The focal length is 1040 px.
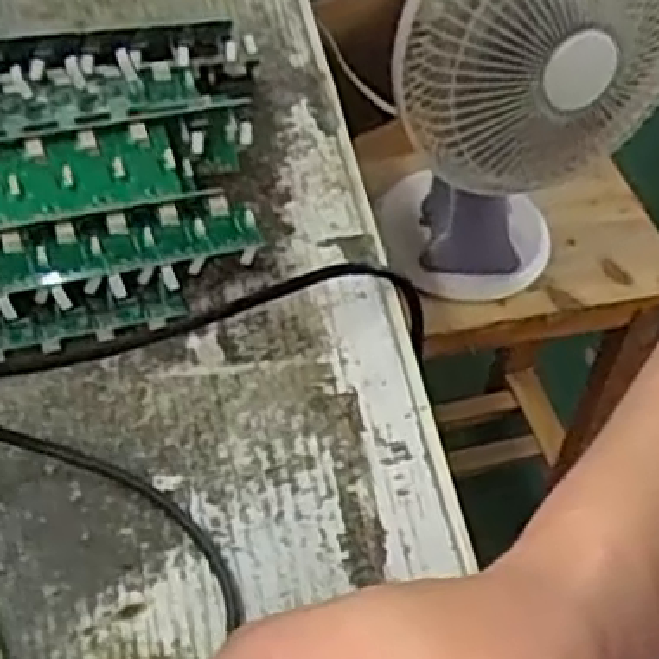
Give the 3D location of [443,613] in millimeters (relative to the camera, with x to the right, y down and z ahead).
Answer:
(25, 62, 221)

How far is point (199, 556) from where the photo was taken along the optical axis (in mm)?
328

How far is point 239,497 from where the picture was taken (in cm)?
34.6

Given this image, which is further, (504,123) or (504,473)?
(504,473)

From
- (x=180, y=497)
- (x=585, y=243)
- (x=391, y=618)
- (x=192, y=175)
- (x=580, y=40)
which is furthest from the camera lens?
(x=585, y=243)

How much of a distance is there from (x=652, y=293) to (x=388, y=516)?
0.591 metres

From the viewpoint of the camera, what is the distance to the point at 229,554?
331 millimetres

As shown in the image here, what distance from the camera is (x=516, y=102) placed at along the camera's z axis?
27.48 inches

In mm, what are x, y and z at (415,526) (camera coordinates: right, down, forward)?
(29, 66, 342)

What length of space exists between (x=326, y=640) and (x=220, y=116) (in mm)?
258

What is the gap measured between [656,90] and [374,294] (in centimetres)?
43.3

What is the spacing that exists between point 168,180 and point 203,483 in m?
0.129

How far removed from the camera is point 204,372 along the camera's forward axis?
382mm

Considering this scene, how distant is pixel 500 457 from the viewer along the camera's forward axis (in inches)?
43.61

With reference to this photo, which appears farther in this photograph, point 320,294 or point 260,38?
point 260,38

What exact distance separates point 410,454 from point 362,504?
0.090 ft

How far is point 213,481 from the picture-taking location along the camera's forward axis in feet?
1.147

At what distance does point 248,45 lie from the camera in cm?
47.5

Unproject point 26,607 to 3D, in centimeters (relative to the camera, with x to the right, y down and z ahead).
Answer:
(-9.4, 8.6, 31.5)

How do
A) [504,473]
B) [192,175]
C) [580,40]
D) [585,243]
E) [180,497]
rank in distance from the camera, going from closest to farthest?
[180,497], [192,175], [580,40], [585,243], [504,473]

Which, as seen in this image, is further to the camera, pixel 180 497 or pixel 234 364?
pixel 234 364

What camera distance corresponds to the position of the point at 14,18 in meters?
0.522
